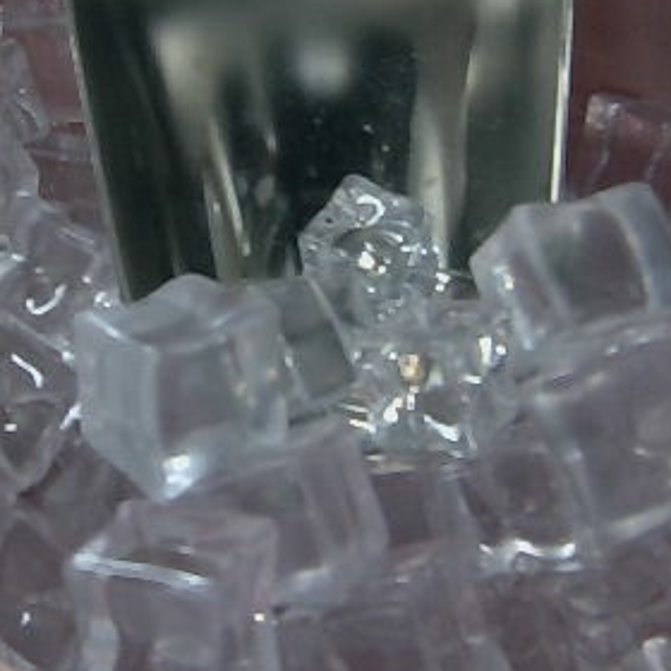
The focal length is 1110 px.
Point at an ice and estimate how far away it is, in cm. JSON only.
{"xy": [180, 365], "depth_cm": 16.8}
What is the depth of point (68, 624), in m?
0.162
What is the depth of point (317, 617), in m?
0.161
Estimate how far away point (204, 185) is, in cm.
19.8
